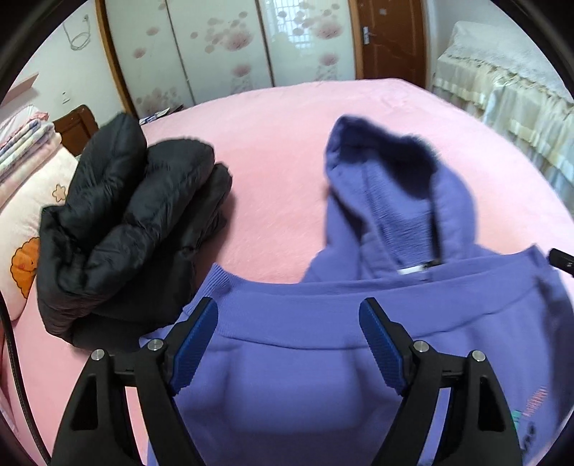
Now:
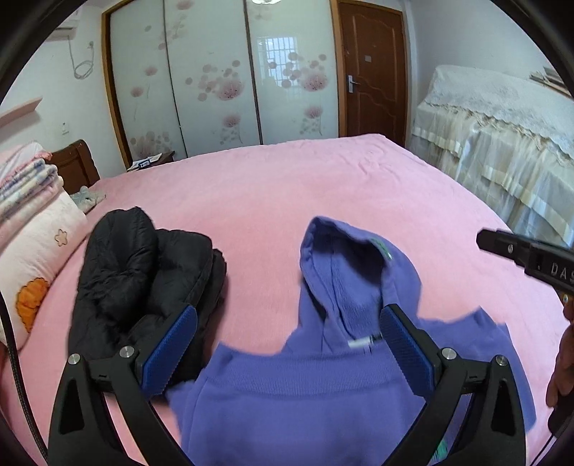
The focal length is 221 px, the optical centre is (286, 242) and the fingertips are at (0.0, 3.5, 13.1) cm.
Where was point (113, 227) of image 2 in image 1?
[96, 141]
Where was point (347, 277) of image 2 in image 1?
[386, 188]
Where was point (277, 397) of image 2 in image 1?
[290, 347]
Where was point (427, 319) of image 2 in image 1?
[486, 248]
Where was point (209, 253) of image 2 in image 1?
[208, 156]
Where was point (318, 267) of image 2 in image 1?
[348, 176]
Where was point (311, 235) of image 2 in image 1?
[337, 138]
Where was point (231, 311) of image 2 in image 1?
[235, 235]
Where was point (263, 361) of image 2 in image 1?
[276, 296]
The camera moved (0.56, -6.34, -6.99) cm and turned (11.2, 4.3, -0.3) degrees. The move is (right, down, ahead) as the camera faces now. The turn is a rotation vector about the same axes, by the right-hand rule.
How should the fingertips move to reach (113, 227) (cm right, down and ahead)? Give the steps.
Match in image 1: (96, 141)
Lens distortion: too large to triangulate
Estimated depth ≈ 23.6 cm
Right of the camera ≈ -23.9 cm
Down from the camera ≈ -2.1 cm
Offset = (right, down, depth) - fingertips = (-23.9, -2.1, 23.6) - (0.0, 3.5, 13.1) = (-23.9, -5.6, 10.5) cm
Between the fingers? no
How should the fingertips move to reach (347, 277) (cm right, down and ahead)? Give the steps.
Match in image 1: (386, 188)
Lens distortion: too large to triangulate
Estimated depth ≈ 29.9 cm
Right of the camera ≈ 8.5 cm
Down from the camera ≈ 5.0 cm
Offset = (right, down, depth) - fingertips = (8.5, 5.0, 29.9) - (0.0, 3.5, 13.1) = (8.5, 1.5, 16.8) cm
Between the fingers? no
